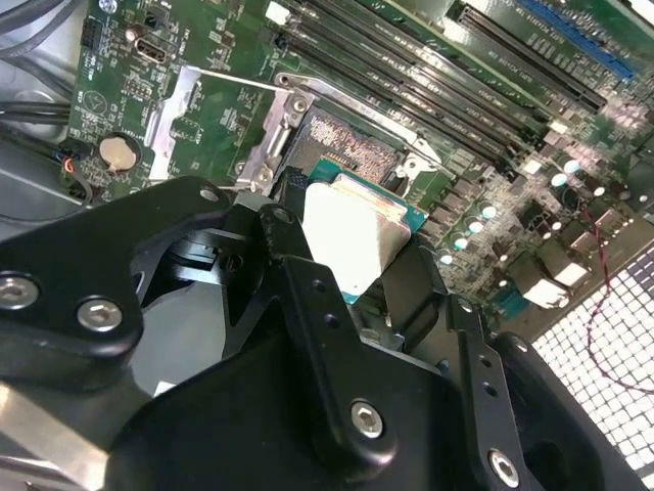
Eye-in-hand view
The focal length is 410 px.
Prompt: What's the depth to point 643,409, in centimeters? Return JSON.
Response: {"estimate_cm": 19.0}

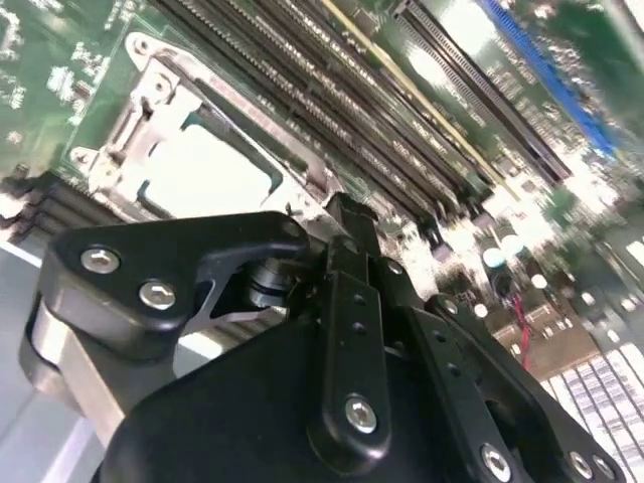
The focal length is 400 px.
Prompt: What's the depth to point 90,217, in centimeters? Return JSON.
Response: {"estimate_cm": 18.1}

